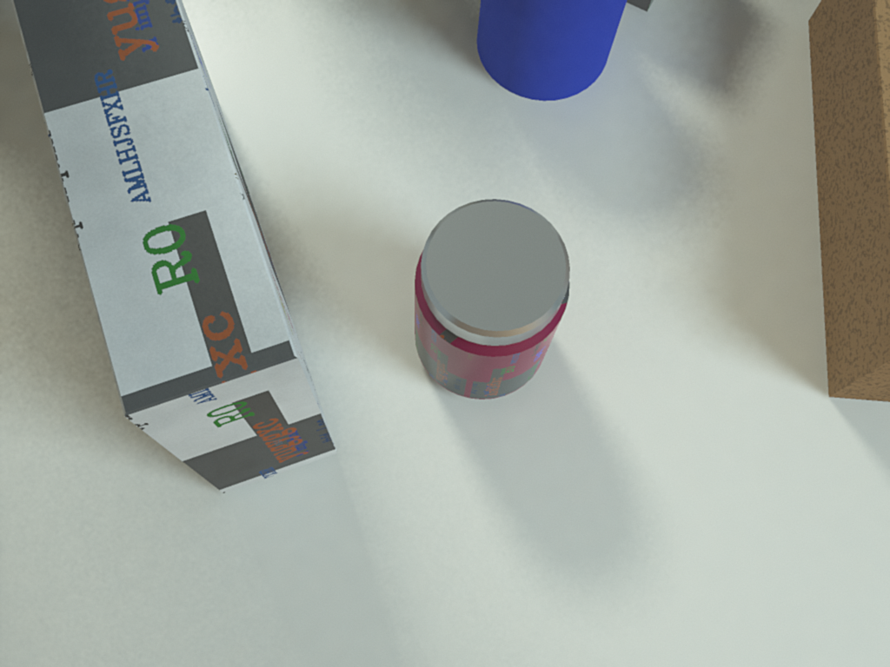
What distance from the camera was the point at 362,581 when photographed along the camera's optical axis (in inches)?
17.25

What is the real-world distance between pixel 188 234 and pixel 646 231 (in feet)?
0.874

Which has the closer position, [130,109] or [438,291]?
[130,109]

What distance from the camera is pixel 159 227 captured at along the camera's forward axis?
12.41 inches

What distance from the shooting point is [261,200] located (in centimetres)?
49.7

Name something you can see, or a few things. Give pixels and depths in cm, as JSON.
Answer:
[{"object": "jar", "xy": [489, 297], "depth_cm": 37.9}]

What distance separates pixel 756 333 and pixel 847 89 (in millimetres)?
132

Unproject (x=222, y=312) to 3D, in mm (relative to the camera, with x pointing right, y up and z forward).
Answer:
(-72, 7, 307)

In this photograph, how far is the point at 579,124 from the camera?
51.7 cm

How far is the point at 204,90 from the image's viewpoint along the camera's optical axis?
0.332 m

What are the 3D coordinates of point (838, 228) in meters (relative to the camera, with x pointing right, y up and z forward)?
(0.199, 0.053, 0.477)

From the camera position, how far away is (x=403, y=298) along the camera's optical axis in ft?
1.583

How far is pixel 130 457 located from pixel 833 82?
40.7 cm

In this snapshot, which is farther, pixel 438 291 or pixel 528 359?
pixel 528 359

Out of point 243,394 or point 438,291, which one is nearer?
point 243,394

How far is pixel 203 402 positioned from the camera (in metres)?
0.311

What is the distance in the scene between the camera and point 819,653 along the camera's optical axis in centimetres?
43.4

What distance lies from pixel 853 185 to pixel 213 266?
320 millimetres
